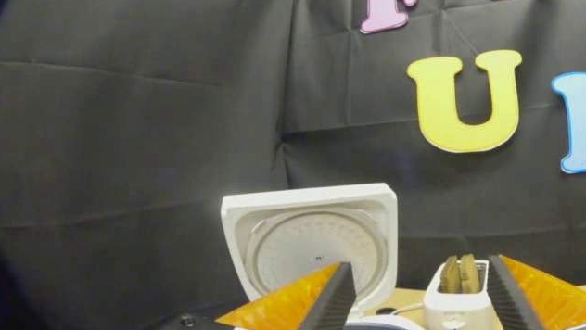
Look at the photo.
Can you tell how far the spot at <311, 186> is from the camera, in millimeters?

The spot at <311, 186> sits about 1068 millimeters away.

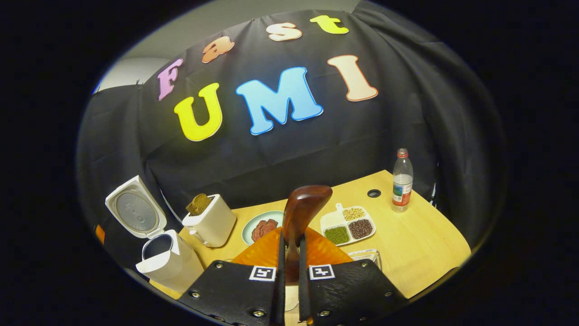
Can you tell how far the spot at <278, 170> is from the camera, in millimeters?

The spot at <278, 170> sits about 676 millimeters away.

